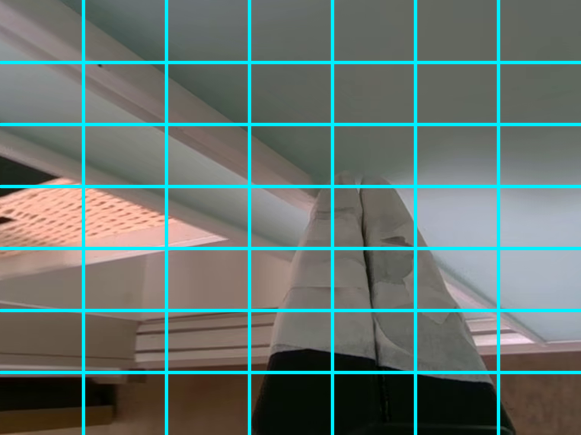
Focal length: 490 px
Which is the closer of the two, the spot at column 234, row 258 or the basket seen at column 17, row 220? the basket seen at column 17, row 220
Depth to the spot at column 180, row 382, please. 44.3 inches
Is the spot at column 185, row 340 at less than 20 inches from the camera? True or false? false
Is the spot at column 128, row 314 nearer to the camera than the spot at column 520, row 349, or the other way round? the spot at column 520, row 349
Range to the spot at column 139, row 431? 45.2 inches
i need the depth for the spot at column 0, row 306 35.4 inches
